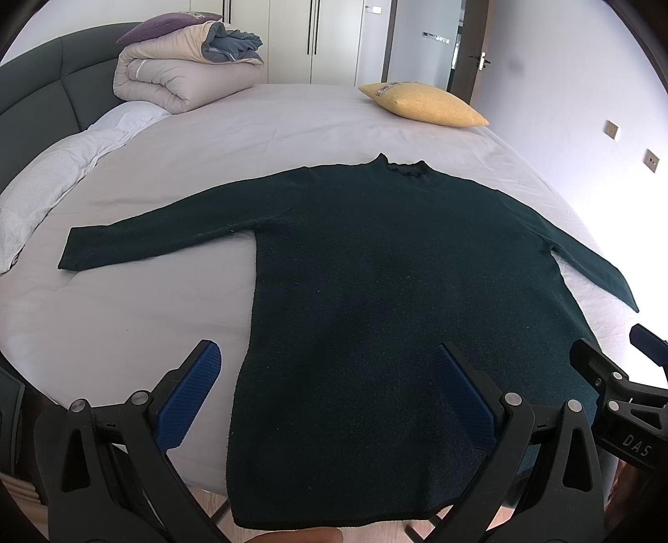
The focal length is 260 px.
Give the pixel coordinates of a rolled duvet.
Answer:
(180, 79)

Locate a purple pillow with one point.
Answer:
(166, 23)

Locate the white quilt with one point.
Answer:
[45, 183]

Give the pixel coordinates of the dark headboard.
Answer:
[37,92]

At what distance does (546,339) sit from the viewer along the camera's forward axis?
0.23m

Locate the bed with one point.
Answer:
[292,125]

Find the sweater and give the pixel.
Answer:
(397, 292)

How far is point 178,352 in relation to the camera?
0.22m
